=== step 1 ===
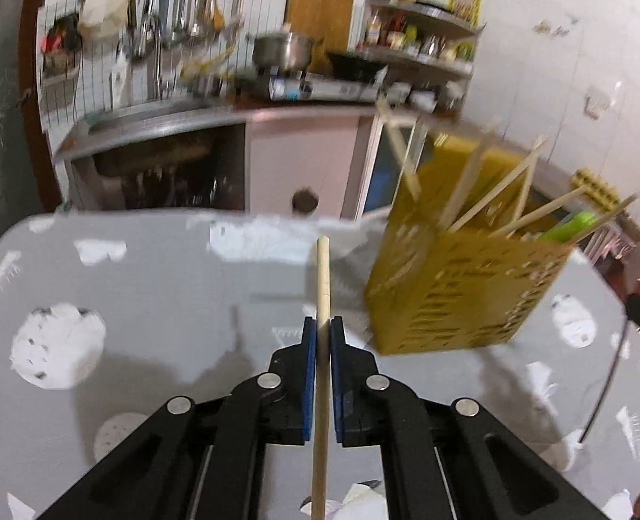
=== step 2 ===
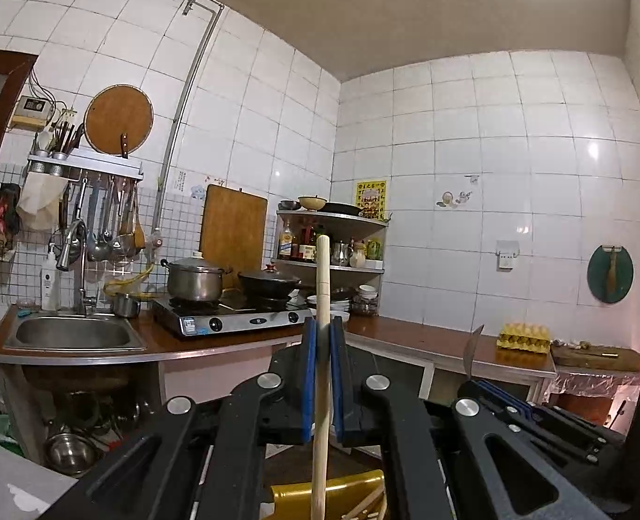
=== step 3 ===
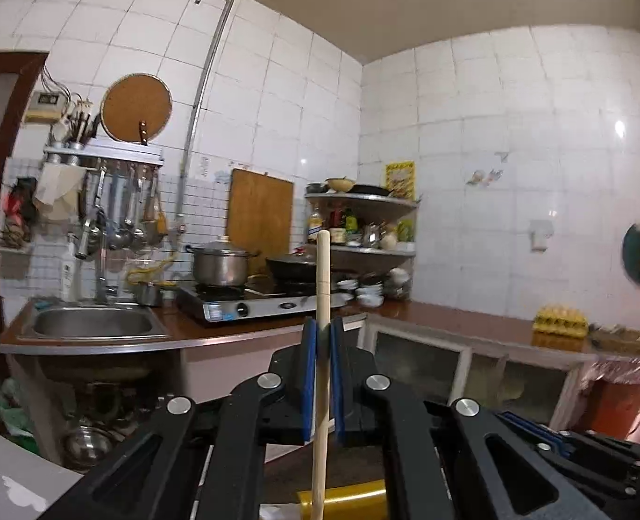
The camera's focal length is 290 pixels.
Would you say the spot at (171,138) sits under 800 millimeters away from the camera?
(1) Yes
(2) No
(2)
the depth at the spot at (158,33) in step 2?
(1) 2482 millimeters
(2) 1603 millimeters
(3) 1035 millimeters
(3)
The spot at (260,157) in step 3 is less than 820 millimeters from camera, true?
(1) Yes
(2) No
(2)
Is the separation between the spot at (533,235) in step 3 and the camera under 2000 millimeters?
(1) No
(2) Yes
(2)
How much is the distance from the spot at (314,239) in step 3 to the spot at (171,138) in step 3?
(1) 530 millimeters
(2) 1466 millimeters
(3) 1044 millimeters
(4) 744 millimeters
(3)
